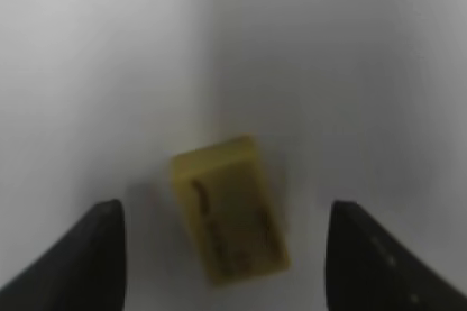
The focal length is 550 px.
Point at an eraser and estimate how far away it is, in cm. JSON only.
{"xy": [229, 211], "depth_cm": 12.8}
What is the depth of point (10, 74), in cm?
12.7
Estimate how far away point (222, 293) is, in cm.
14.6
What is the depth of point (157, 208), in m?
0.138
